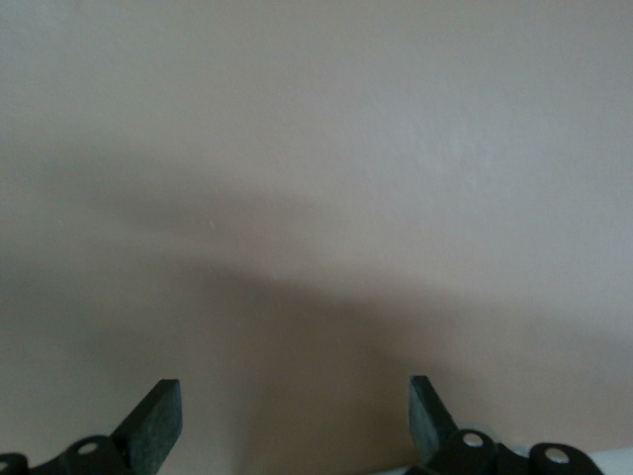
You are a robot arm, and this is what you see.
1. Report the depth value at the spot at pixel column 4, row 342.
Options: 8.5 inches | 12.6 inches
12.6 inches
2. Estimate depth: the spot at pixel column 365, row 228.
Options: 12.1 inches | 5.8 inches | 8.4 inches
12.1 inches
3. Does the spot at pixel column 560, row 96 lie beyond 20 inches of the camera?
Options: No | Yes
No
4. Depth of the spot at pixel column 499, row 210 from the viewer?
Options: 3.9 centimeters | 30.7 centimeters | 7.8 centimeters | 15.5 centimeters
30.7 centimeters
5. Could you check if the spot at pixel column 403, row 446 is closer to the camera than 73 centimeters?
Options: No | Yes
Yes
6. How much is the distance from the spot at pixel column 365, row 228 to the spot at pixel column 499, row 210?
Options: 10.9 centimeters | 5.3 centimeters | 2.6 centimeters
10.9 centimeters
